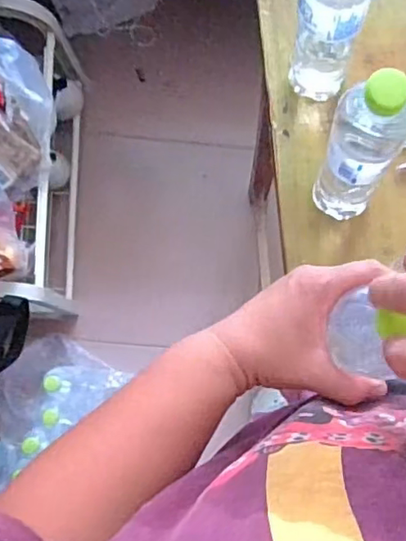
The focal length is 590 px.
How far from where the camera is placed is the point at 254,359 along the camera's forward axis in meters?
0.382

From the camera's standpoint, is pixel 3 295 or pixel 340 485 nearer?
pixel 340 485

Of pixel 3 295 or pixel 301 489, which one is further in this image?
pixel 3 295

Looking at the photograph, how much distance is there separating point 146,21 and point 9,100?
0.522 meters

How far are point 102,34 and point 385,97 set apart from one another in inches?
50.96

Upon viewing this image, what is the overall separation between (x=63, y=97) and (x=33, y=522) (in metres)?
1.224

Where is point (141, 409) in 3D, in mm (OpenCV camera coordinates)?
(-38, 87, 365)

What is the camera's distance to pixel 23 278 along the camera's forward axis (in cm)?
115.6

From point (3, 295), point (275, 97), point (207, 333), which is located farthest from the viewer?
point (3, 295)

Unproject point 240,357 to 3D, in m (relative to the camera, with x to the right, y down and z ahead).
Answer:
(0.025, 0.058, 0.383)

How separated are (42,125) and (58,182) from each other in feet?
0.779

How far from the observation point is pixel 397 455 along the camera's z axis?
27.4cm

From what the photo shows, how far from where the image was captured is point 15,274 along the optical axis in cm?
114.1

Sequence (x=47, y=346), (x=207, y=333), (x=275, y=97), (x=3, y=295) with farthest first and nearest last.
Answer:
(x=47, y=346) > (x=3, y=295) > (x=275, y=97) > (x=207, y=333)

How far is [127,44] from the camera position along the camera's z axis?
1.585m

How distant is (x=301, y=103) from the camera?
666mm

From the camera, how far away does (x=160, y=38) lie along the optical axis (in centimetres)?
158.7

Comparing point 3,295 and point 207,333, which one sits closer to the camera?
point 207,333

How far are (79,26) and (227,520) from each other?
1507mm

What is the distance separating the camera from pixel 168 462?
0.362m

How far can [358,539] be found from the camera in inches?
8.80

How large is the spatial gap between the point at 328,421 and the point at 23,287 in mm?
915

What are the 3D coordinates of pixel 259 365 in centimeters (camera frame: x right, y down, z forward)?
(3.7, 6.3, 38.2)
